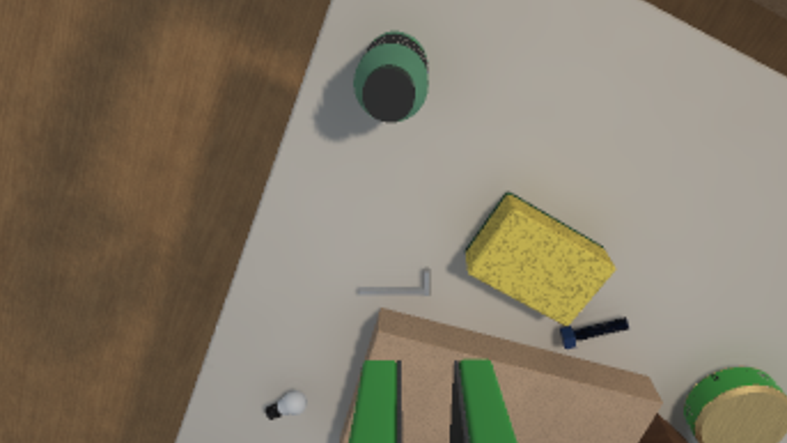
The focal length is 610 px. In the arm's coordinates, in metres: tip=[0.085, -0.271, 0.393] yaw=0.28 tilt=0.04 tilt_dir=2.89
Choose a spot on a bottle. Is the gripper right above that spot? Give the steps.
Bottle: pixel (393, 76)
Where the gripper would land: (424, 81)
Gap right in the image ≈ -0.018 m
Gap up in the image ≈ 0.007 m
Image right, in the arm's axes = (cos(yaw), sin(yaw)) = (cos(0.28), sin(0.28)) = (0.961, 0.276)
Image up, in the arm's axes = (-sin(yaw), cos(yaw)) = (-0.276, 0.961)
Move = gap right × image right + gap up × image up = -0.018 × (0.961, 0.276) + 0.007 × (-0.276, 0.961) = (-0.019, 0.002) m
Target = tip + move = (0.085, -0.271) + (-0.019, 0.002) = (0.066, -0.269) m
Length of the move = √((-0.019)² + 0.002²) = 0.019 m
Lined up (within 0.02 m)? 0.019 < 0.02, so yes
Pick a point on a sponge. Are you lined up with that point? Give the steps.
Sponge: pixel (538, 260)
Where the gripper would land: (424, 81)
Gap right in the image ≈ 0.089 m
Gap up in the image ≈ -0.137 m
Image right, in the arm's axes = (cos(yaw), sin(yaw)) = (cos(0.28), sin(0.28)) = (0.961, 0.276)
Image up, in the arm's axes = (-sin(yaw), cos(yaw)) = (-0.276, 0.961)
Move = gap right × image right + gap up × image up = 0.089 × (0.961, 0.276) + (-0.137) × (-0.276, 0.961) = (0.123, -0.107) m
Target = tip + move = (0.085, -0.271) + (0.123, -0.107) = (0.208, -0.378) m
Length of the move = √(0.123² + (-0.107)²) = 0.163 m
Lined up (within 0.02 m)? 0.163 ≥ 0.02, so no
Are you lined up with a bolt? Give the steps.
Bolt: pixel (590, 331)
Where the gripper would land: (424, 81)
Gap right in the image ≈ 0.148 m
Gap up in the image ≈ -0.217 m
Image right, in the arm's axes = (cos(yaw), sin(yaw)) = (cos(0.28), sin(0.28)) = (0.961, 0.276)
Image up, in the arm's axes = (-sin(yaw), cos(yaw)) = (-0.276, 0.961)
Move = gap right × image right + gap up × image up = 0.148 × (0.961, 0.276) + (-0.217) × (-0.276, 0.961) = (0.202, -0.168) m
Target = tip + move = (0.085, -0.271) + (0.202, -0.168) = (0.287, -0.439) m
Length of the move = √(0.202² + (-0.168)²) = 0.263 m
Lined up (within 0.02 m)? 0.263 ≥ 0.02, so no
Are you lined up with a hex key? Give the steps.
Hex key: pixel (402, 290)
Where the gripper would land: (424, 81)
Gap right in the image ≈ -0.014 m
Gap up in the image ≈ -0.183 m
Image right, in the arm's axes = (cos(yaw), sin(yaw)) = (cos(0.28), sin(0.28)) = (0.961, 0.276)
Image up, in the arm's axes = (-sin(yaw), cos(yaw)) = (-0.276, 0.961)
Move = gap right × image right + gap up × image up = -0.014 × (0.961, 0.276) + (-0.183) × (-0.276, 0.961) = (0.037, -0.180) m
Target = tip + move = (0.085, -0.271) + (0.037, -0.180) = (0.122, -0.451) m
Length of the move = √(0.037² + (-0.180)²) = 0.184 m
Lined up (within 0.02 m)? 0.184 ≥ 0.02, so no
